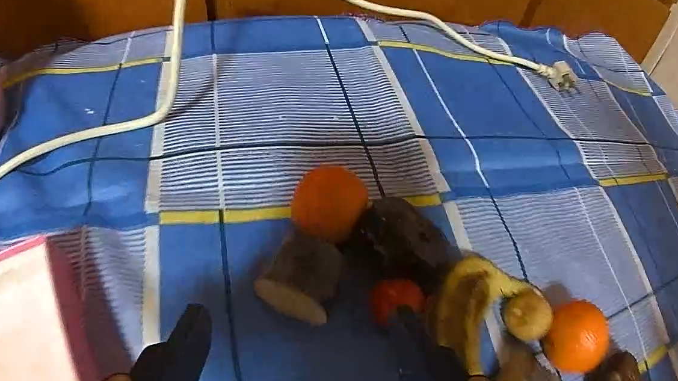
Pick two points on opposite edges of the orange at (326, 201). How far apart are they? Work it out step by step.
Actual size ≈ 3.3 cm
Endpoints: (298, 184), (356, 220)
Size in pixels = √((356 − 298)² + (220 − 184)²) = 68 px
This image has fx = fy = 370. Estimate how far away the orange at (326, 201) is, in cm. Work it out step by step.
Distance from the camera = focal length × actual size ÷ size in pixels = 370 × 3.3 ÷ 68 = 18.0 cm
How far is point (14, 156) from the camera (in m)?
0.202
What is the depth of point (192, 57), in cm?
27.2
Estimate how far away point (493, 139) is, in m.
0.252
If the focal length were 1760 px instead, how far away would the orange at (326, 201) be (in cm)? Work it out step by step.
Distance from the camera = focal length × actual size ÷ size in pixels = 1760 × 3.3 ÷ 68 = 85.4 cm
